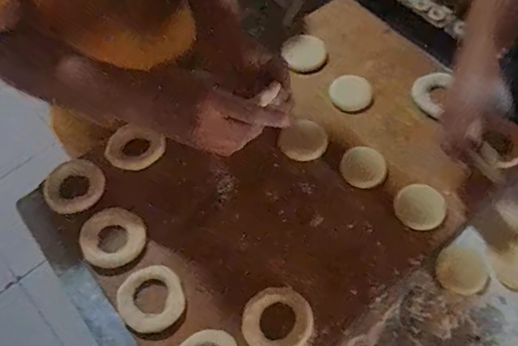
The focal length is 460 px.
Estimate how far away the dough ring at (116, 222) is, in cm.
58.8
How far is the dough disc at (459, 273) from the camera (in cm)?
57.0
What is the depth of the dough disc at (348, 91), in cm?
69.3
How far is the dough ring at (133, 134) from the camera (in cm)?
63.6
